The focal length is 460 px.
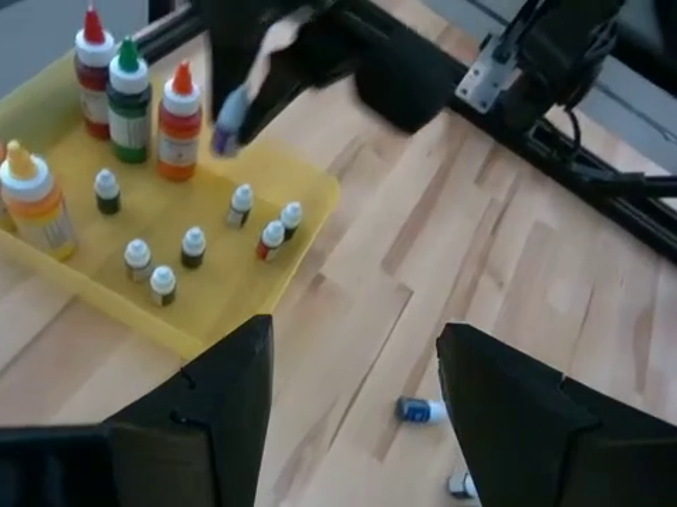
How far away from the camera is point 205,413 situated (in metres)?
0.060

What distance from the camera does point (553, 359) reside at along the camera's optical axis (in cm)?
47.0

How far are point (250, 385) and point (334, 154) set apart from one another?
1.462 ft

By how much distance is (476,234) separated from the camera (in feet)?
1.697

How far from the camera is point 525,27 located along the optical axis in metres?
0.548

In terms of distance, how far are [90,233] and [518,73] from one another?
0.531 meters

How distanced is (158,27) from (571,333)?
0.552 m

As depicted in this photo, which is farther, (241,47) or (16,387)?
(16,387)

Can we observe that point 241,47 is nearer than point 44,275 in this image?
Yes

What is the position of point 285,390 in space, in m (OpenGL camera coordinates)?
(-0.043, -0.110, -0.363)

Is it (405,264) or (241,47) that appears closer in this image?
(241,47)

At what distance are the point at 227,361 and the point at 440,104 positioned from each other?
0.544 feet

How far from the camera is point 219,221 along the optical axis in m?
0.414

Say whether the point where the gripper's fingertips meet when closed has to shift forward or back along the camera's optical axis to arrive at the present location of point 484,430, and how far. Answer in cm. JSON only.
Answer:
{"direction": "back", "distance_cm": 2.5}

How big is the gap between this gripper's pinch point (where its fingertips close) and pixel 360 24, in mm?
166

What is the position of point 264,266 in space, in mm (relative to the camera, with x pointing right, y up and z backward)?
(-67, -12, -409)

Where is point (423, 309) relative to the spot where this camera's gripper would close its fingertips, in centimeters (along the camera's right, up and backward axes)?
(7.6, -3.4, -33.6)

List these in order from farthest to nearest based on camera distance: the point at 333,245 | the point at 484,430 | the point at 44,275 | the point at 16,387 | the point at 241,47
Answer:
the point at 333,245 > the point at 44,275 > the point at 16,387 > the point at 241,47 > the point at 484,430

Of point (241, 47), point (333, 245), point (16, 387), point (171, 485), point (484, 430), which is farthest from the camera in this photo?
point (333, 245)

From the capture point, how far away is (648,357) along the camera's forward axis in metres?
0.516

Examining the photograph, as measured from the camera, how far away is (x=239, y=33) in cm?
23.3

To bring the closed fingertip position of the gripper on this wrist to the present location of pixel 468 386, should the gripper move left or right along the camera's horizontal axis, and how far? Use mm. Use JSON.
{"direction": "right", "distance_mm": 20}

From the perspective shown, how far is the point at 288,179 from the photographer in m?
0.425

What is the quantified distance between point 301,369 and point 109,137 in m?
0.276

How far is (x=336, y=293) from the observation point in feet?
1.381

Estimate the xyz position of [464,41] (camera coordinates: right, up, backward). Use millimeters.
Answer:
(187, 316, -688)

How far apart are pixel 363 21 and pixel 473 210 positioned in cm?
35.2
